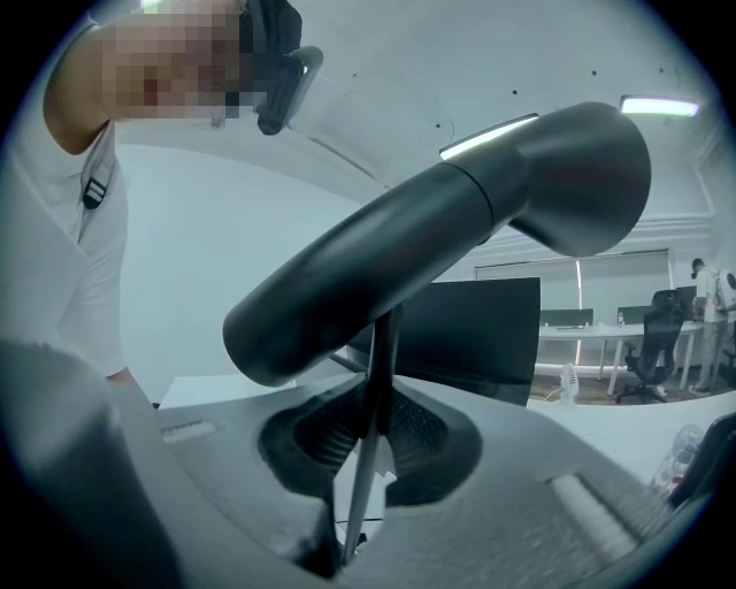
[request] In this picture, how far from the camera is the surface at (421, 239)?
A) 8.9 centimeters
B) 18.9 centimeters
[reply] A)
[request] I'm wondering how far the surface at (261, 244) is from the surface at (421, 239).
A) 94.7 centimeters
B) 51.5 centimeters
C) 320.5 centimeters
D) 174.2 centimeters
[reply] D)
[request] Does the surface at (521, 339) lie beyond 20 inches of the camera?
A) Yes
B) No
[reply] B)
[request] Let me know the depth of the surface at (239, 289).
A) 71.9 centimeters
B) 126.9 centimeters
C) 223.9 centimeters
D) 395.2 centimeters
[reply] B)
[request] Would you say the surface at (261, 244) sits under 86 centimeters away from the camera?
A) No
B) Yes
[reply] A)
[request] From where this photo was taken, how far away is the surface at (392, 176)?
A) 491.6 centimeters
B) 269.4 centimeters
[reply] B)
